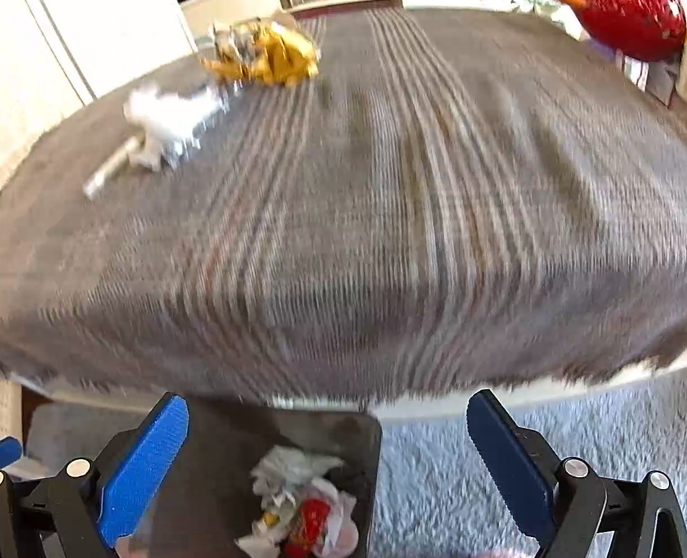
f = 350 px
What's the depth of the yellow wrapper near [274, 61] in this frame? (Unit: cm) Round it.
Around 25 cm

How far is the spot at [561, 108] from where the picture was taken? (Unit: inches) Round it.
Around 8 in

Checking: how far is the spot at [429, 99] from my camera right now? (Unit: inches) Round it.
Around 9 in

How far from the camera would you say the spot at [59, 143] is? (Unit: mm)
Around 405 mm

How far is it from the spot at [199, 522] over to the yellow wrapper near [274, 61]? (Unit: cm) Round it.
Around 58 cm

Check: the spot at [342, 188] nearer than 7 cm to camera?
No

